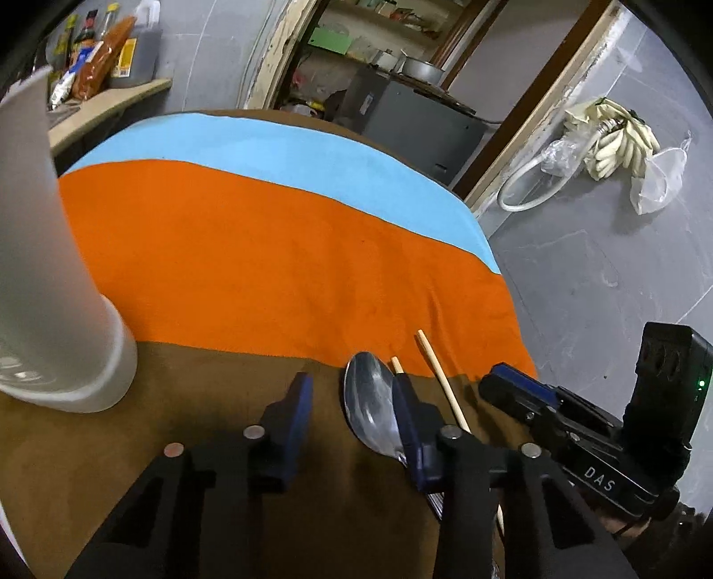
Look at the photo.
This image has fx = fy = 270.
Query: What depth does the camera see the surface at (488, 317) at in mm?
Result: 246 millimeters
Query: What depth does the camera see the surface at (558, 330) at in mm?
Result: 580 millimeters
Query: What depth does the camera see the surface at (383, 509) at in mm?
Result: 106 millimeters
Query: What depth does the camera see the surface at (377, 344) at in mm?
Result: 165 millimeters
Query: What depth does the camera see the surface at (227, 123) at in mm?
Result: 244 millimeters
